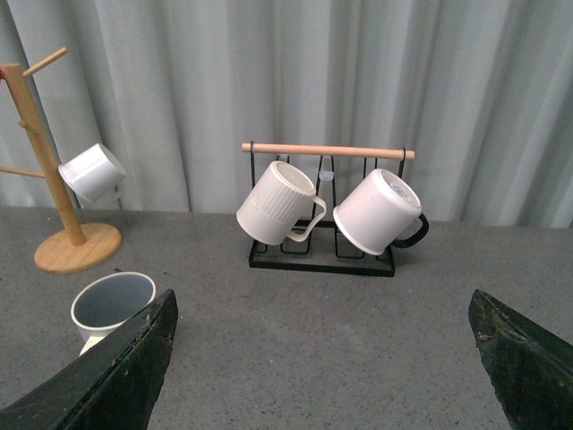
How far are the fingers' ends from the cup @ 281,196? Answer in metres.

Roughly 0.375 metres.

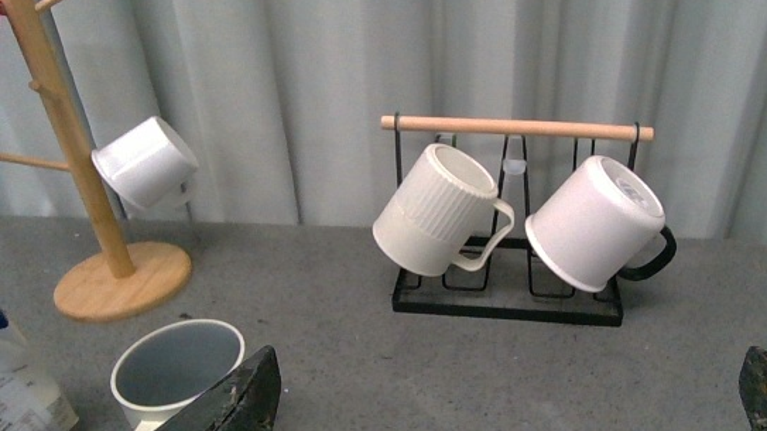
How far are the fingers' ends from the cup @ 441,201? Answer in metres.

Roughly 0.375 metres.

